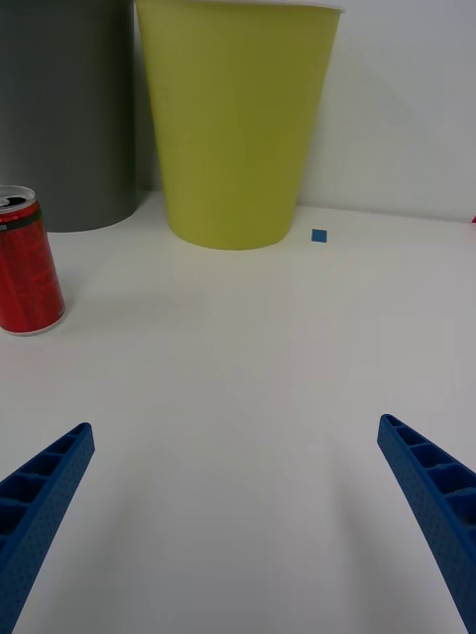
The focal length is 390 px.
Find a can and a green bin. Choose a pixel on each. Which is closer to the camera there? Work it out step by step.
Can: at (28, 263), depth ≈ 27.5 cm
Green bin: at (239, 120), depth ≈ 35.8 cm
Comparison: 27.5 < 35.8
Closer to the camera: can
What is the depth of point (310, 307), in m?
0.36
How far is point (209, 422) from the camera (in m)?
0.25
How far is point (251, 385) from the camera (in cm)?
27.7
